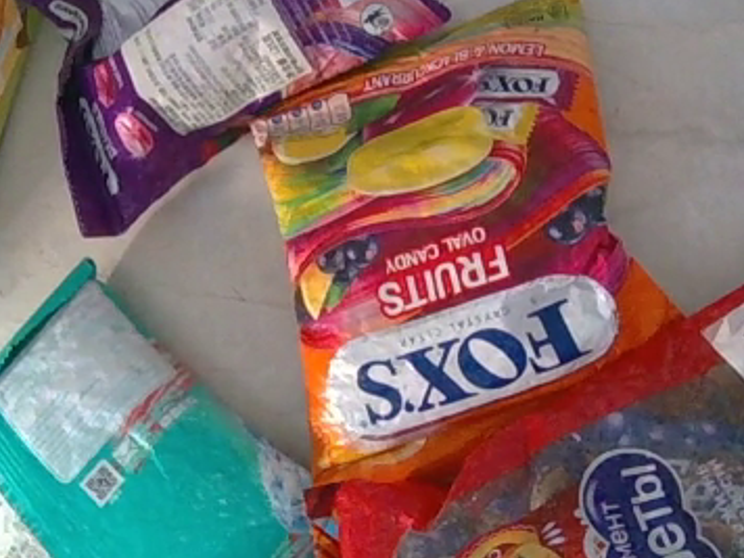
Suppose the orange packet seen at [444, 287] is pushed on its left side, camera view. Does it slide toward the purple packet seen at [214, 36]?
no
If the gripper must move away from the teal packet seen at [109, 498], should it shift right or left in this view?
right
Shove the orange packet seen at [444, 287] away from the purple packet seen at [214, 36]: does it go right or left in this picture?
right
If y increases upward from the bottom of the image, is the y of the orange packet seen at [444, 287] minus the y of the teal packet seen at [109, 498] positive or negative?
positive
